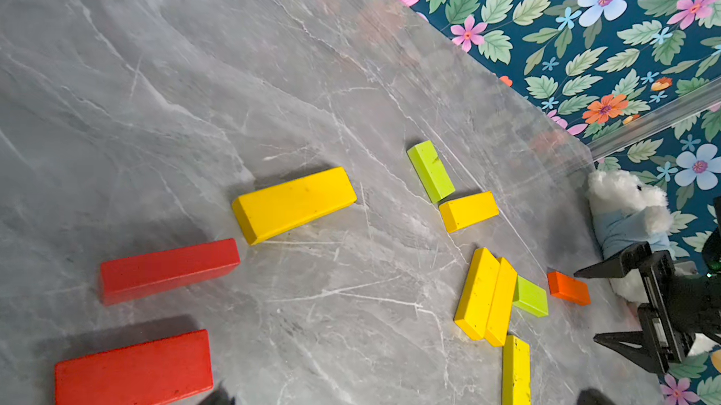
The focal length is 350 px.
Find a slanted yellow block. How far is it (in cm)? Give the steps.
Position in the image: (478, 289)
Endpoints: (467, 335), (487, 250)
Size in pixels = √((487 - 467)² + (335 - 250)²) = 87 px
True size ≈ 9.2 cm
Depth = focal length · true size / size in pixels = 350 · 9.2 / 87 = 37.0 cm
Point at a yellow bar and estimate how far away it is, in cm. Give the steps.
Position in the image: (499, 315)
Endpoints: (493, 345), (510, 264)
Size in pixels = √((510 - 493)² + (345 - 264)²) = 83 px
True size ≈ 9.1 cm
Depth = focal length · true size / size in pixels = 350 · 9.1 / 83 = 38.4 cm
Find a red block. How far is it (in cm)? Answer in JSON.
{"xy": [147, 274], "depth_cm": 17.4}
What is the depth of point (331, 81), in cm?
34.1
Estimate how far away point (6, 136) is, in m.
0.176
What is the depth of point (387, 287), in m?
0.298
